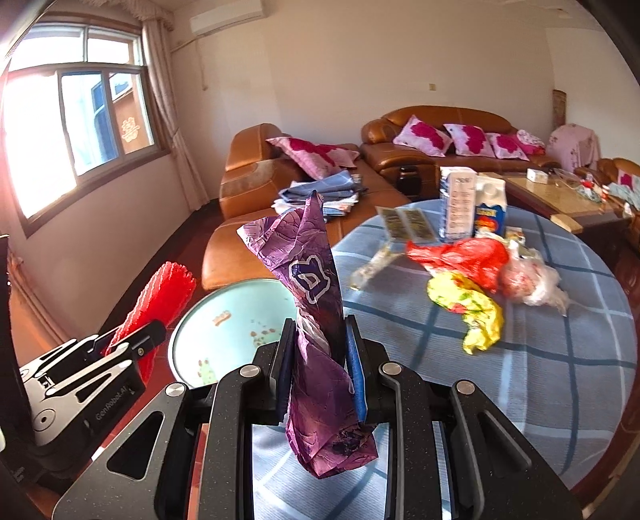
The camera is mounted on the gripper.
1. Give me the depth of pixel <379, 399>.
about 6.8 cm
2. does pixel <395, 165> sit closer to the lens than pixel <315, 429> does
no
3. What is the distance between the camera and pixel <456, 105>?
about 215.6 cm
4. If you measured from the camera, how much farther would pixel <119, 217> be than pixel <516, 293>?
about 114.9 cm
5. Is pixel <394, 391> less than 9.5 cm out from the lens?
yes
